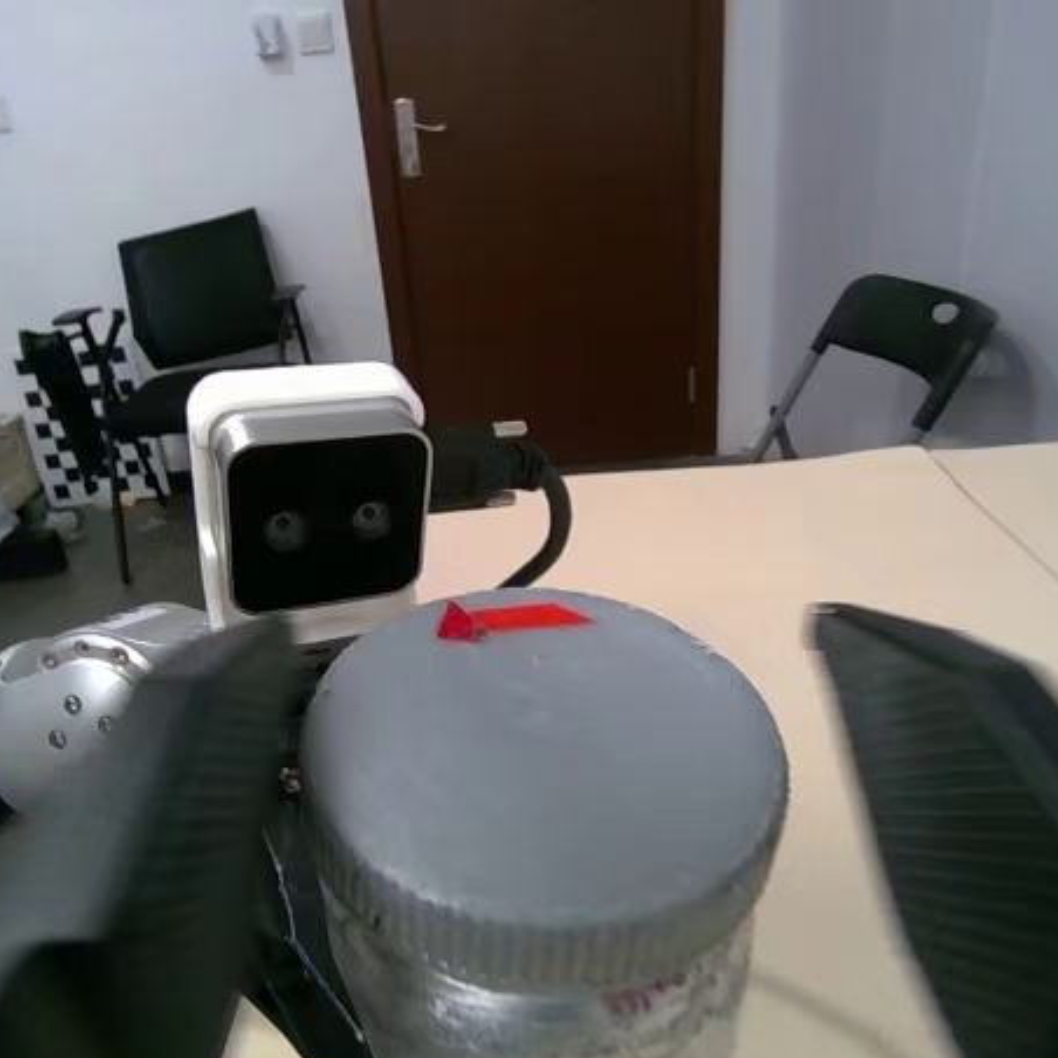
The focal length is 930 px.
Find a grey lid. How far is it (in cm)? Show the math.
Position in the image: (546, 808)
Edge pixels: (304, 780), (786, 795)
Size in pixels = √((786 − 304)² + (795 − 780)²) = 482 px
Physical size ≈ 4.3 cm
Depth = focal length × physical size ÷ size in pixels = 930 × 4.3 ÷ 482 = 8.3 cm
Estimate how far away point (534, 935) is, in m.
0.071
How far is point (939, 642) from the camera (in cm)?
8.6
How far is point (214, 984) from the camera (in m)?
0.072
